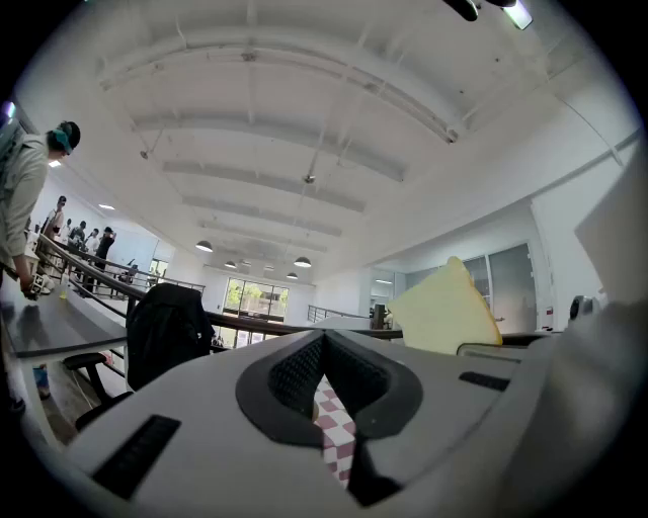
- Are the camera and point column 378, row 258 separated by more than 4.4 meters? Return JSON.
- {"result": false}
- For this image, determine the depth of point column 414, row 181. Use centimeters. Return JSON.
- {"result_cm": 223.8}
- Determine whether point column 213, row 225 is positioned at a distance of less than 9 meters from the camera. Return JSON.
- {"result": true}
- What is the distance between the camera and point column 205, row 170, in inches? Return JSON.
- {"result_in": 108.2}
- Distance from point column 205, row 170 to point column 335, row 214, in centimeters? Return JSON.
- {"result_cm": 348.0}
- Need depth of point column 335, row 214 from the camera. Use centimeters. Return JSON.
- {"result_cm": 408.8}
